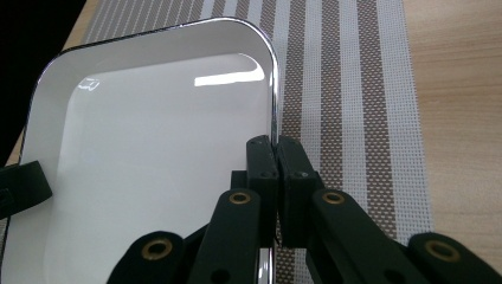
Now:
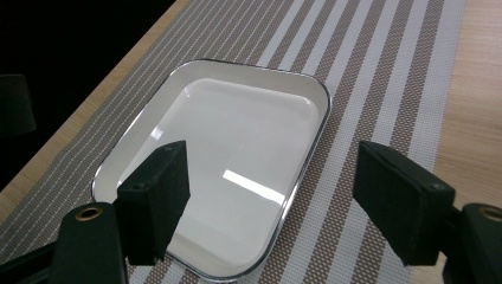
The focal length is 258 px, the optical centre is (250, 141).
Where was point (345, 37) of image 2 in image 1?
out of view
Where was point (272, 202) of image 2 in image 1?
hidden
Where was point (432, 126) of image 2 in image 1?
[401, 64]
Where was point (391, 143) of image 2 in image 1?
[363, 98]
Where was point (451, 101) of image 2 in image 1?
[412, 30]
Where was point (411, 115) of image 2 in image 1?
[375, 59]
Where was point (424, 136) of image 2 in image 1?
[396, 78]
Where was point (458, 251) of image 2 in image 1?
on the gripper
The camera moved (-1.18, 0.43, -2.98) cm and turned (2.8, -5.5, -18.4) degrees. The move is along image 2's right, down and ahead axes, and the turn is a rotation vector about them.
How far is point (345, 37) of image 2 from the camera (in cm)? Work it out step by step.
Match in image 1: out of view, so can't triangulate
Estimated depth ≈ 22.7 cm
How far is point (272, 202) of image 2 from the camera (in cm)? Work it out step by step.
Match in image 1: hidden, so can't triangulate
Estimated depth ≈ 16.7 cm
